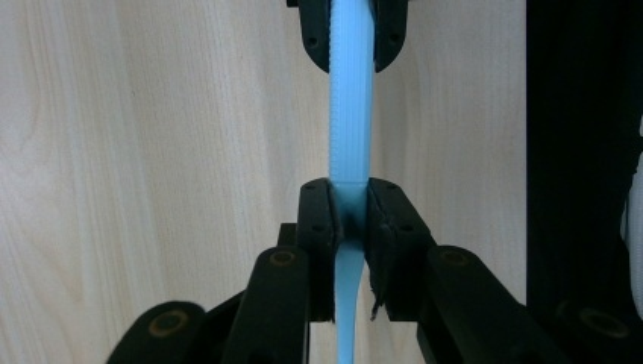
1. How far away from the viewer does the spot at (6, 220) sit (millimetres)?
179
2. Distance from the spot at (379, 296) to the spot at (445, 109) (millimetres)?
112
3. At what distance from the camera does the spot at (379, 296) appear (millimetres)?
76
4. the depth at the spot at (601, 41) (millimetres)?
173
